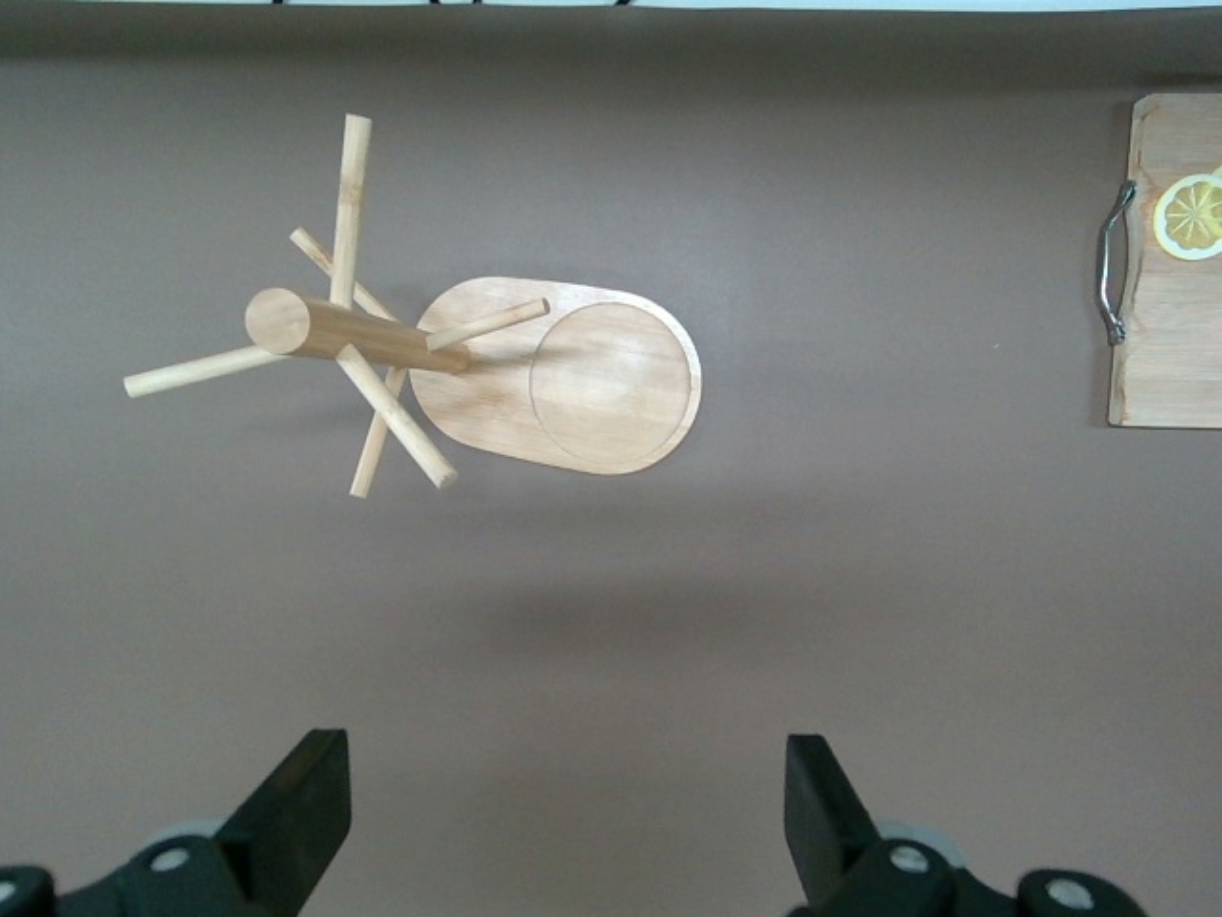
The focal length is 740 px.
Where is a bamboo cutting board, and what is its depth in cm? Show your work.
Pixel: (1159, 325)
Opposite edges: (1158, 94), (1158, 426)
Apparent size = 426 - 94 = 332 px
Physical size ≈ 23.4 cm
Distance from the camera = focal length · physical size / apparent size = 740 · 23.4 / 332 = 52.2 cm
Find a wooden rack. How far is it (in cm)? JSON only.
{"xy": [361, 335], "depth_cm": 31.8}
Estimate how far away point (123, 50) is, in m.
0.53
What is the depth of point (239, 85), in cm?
52.9
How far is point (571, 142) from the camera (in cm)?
53.3
